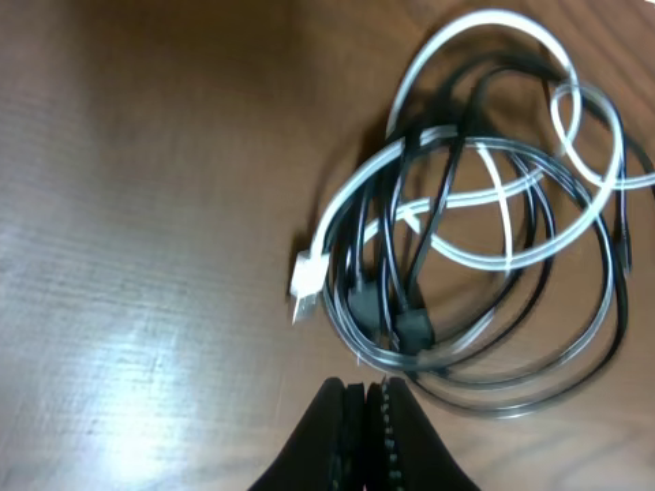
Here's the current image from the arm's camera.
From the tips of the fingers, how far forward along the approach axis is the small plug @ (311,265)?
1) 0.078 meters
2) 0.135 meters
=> 1
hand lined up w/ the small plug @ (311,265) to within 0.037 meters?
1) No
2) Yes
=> 2
